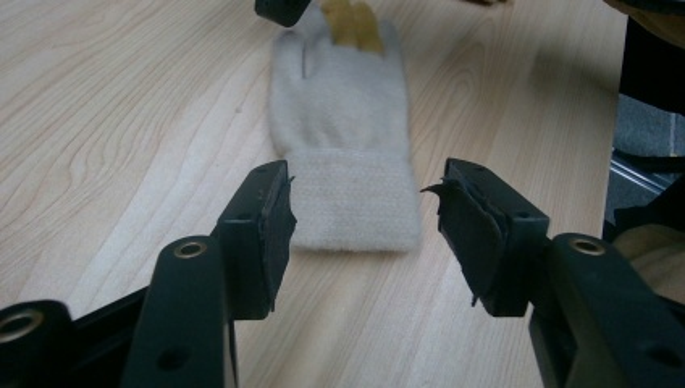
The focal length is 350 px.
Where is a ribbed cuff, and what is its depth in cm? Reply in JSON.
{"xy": [353, 194], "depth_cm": 19.0}
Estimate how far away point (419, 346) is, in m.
0.169
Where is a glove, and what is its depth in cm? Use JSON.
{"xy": [338, 102], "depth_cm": 22.0}
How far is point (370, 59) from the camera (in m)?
0.240
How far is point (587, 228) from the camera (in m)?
0.217
